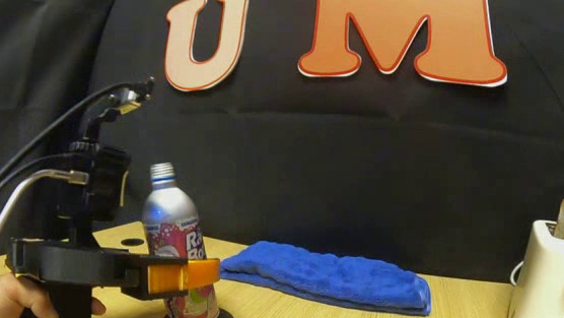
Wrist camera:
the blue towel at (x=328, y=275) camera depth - 50 cm
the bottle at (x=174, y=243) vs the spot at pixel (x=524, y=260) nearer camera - the bottle at (x=174, y=243)
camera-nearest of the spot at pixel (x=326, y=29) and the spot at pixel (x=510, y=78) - the spot at pixel (x=510, y=78)
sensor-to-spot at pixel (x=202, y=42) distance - 78 cm
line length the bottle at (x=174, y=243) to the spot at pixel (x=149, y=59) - 79 cm
